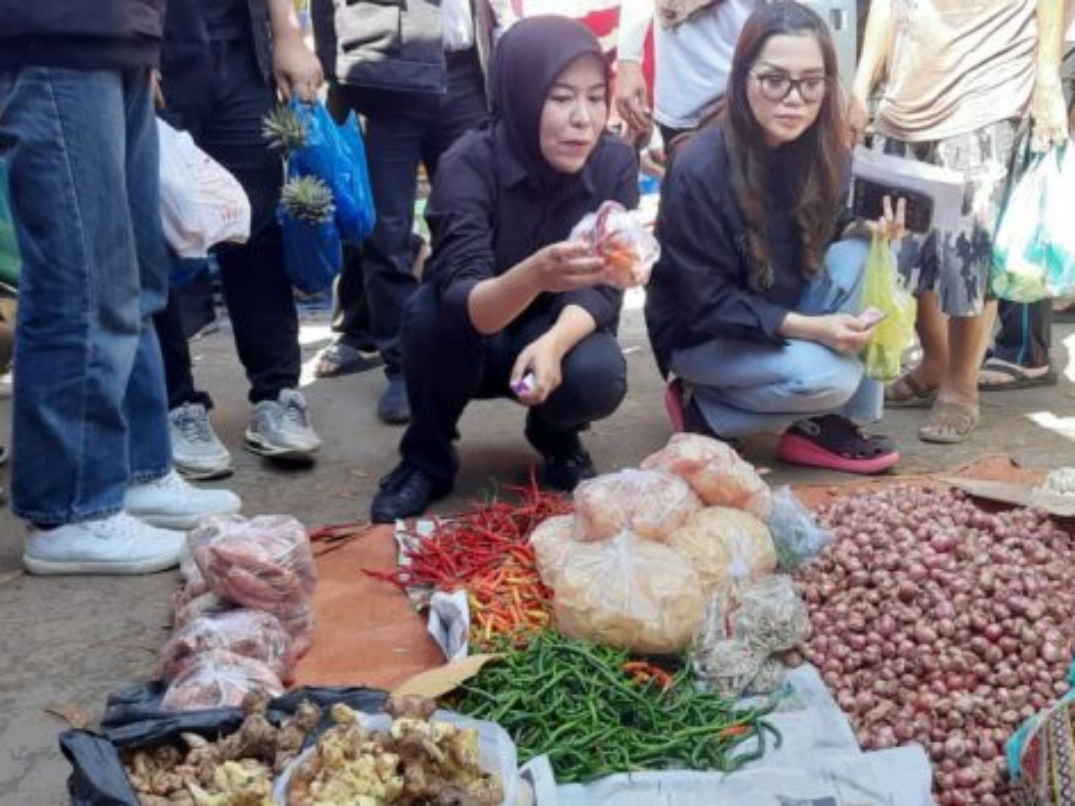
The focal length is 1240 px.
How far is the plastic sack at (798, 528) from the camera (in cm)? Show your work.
Edges: (782, 486), (808, 563)
True size ≈ 18.9 cm
Apparent size = √((808 − 782)² + (563 − 486)²) = 81 px
Depth = focal length × true size ÷ apparent size = 1240 × 18.9 ÷ 81 = 289.3 cm
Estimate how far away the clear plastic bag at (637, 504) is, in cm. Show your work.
Edges: (572, 506), (702, 505)
True size ≈ 29.1 cm
Apparent size = √((702 − 572)² + (506 − 505)²) = 130 px
Depth = focal length × true size ÷ apparent size = 1240 × 29.1 ÷ 130 = 277.6 cm
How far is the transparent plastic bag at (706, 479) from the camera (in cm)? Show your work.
Edges: (664, 445), (768, 506)
True size ≈ 28.8 cm
Apparent size = √((768 − 664)² + (506 − 445)²) = 121 px
Depth = focal length × true size ÷ apparent size = 1240 × 28.8 ÷ 121 = 295.1 cm
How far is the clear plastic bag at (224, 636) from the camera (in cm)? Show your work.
Edges: (166, 644), (292, 645)
True size ≈ 24.5 cm
Apparent size = √((292 − 166)² + (645 − 644)²) = 126 px
Depth = focal length × true size ÷ apparent size = 1240 × 24.5 ÷ 126 = 241.1 cm
